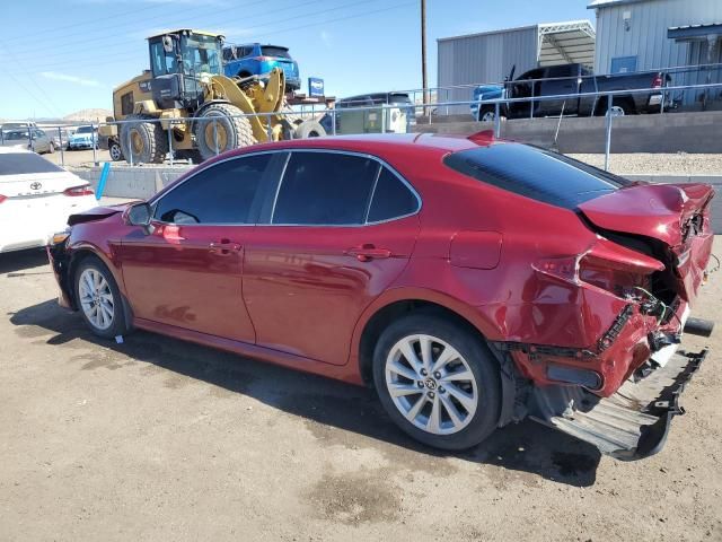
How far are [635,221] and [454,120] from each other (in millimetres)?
19435

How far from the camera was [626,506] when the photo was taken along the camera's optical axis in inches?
107

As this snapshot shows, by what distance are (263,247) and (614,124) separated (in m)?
13.6

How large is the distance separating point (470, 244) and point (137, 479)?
2.04 meters

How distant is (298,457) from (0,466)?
1.57 m

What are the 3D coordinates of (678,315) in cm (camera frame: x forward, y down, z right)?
(310, 23, 164)

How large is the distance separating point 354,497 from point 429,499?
1.16 ft

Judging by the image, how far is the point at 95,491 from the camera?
2.95 metres

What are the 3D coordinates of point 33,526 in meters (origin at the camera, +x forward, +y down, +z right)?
(2.70, 1.15, -1.47)

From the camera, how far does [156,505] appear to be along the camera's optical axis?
2824 millimetres

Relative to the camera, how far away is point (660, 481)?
2.90 m

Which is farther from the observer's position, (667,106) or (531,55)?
(531,55)

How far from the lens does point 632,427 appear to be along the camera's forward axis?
3.00 metres

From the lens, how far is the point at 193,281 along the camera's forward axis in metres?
4.14

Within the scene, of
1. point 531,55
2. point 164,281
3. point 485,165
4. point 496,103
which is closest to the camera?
point 485,165

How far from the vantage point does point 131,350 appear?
15.7 feet

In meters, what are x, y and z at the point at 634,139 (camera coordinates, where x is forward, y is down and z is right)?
(14.75, -3.22, 6.71)

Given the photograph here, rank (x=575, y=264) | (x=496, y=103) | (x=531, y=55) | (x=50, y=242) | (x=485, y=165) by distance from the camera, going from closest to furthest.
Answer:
(x=575, y=264), (x=485, y=165), (x=50, y=242), (x=496, y=103), (x=531, y=55)

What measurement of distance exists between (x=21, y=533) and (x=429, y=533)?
179 cm

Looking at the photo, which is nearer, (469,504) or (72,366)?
(469,504)

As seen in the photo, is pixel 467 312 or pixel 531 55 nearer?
pixel 467 312

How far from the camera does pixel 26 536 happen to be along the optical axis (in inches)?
104

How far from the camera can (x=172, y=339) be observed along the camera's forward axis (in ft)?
16.5
